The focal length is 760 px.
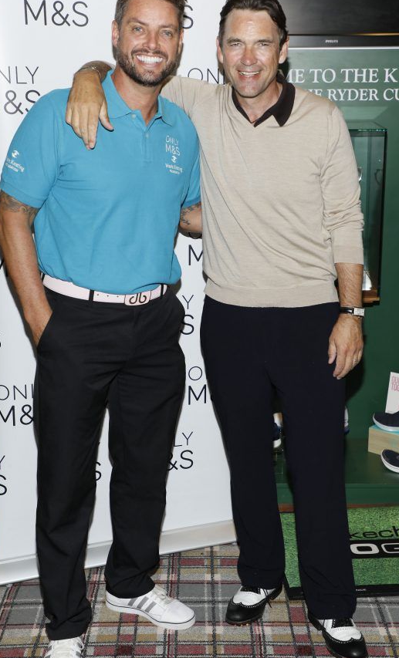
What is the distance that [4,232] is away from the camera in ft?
6.43

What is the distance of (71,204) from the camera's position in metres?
1.93

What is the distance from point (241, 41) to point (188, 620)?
168cm

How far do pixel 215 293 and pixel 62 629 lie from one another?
3.38ft

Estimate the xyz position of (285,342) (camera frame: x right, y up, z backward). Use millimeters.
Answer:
(234, -37, -2063)

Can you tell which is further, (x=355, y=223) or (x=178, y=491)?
(x=178, y=491)

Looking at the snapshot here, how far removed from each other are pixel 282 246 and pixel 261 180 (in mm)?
184

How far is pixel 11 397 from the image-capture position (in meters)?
2.49

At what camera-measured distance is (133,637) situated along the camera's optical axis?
2.29 m

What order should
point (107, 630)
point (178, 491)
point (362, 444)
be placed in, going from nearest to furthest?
1. point (107, 630)
2. point (178, 491)
3. point (362, 444)

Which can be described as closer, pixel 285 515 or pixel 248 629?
pixel 248 629

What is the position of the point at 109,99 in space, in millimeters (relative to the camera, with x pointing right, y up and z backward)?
(-232, 597, -1964)

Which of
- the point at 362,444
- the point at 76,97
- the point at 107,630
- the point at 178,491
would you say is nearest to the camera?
the point at 76,97

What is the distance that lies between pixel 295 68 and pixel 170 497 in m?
1.66

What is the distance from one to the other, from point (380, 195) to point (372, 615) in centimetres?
155

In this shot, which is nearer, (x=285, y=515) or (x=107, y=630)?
(x=107, y=630)

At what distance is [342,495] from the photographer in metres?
2.16

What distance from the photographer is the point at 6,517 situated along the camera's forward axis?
2.56 m

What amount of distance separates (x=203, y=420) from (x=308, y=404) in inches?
26.3

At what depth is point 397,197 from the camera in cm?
302

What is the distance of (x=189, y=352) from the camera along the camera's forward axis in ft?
8.59

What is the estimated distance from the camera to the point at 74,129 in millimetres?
1859

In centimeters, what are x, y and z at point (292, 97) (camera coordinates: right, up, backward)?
(25, 62, -202)
